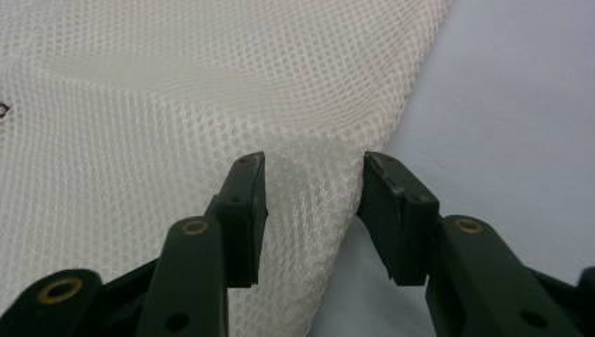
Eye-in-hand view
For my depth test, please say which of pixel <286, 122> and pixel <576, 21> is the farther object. Comparing pixel <286, 122> with pixel <576, 21>, the object at greater depth is pixel <576, 21>.
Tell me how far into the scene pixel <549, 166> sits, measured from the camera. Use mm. The distance between the lens and pixel <549, 166> is 116mm.
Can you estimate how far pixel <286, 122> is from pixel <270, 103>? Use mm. In the real scene, pixel <270, 103> and pixel <286, 122> are separated by 15mm, point to point.
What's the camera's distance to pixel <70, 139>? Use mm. From the viewpoint of this photo, pixel <70, 139> is 132mm away.
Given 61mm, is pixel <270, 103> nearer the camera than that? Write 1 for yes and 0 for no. 0
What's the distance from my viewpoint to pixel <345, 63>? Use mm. In camera coordinates, pixel <345, 63> has a depth of 132mm.
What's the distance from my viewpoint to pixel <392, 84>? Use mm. The camera's distance to pixel <392, 84> comes out to 116mm.
